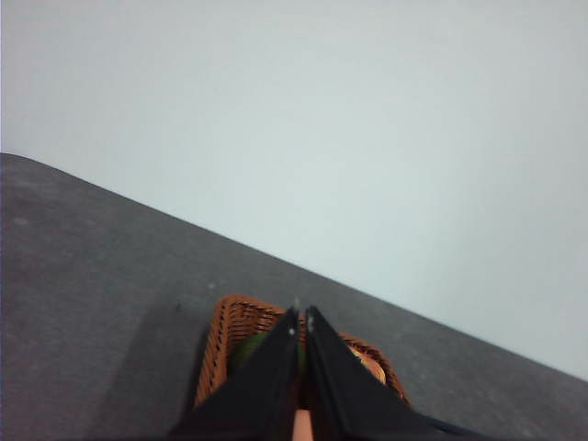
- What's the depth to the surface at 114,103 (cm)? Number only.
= 67.2
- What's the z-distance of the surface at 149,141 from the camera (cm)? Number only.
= 69.7
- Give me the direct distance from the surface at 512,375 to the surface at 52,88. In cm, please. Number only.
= 93.2
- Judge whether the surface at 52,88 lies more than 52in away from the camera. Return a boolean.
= false
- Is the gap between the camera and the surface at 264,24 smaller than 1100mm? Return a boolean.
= true
